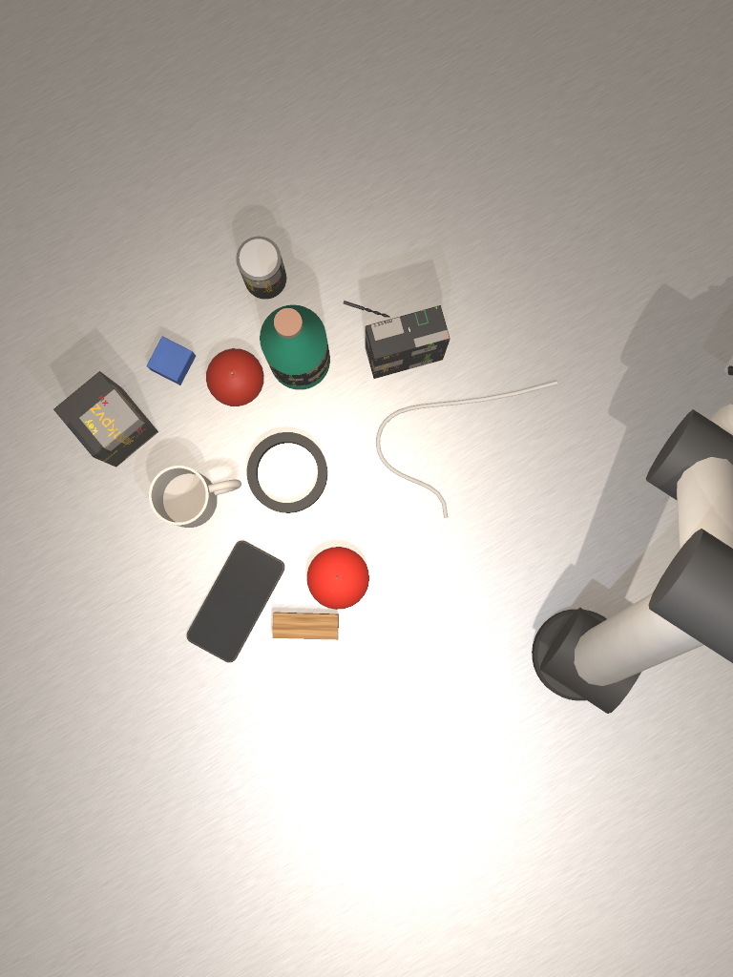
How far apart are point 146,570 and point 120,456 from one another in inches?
5.82

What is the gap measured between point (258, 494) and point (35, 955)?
0.63m

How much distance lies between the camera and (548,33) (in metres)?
2.02

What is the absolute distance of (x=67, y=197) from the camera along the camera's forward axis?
2013mm

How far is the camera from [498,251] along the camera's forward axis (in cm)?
200.8

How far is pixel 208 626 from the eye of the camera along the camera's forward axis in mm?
1975

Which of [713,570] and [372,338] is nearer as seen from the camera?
[713,570]

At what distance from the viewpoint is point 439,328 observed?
182.1cm

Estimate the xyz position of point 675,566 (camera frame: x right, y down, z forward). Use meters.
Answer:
(0.274, 0.069, 1.416)

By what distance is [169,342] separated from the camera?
196.0 centimetres

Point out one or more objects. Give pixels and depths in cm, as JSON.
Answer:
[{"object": "mug", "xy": [186, 496], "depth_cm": 198.8}, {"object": "box", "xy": [106, 420], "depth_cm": 182.6}]

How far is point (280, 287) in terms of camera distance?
197.1cm

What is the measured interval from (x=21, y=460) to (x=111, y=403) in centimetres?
22.7

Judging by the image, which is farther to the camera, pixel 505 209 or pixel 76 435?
pixel 505 209

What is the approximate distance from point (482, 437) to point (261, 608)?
348 millimetres

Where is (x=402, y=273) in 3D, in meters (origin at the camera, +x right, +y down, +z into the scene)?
(0.045, -0.271, 2.007)

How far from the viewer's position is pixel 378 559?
1.99 m

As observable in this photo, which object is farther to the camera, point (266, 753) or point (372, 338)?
point (266, 753)
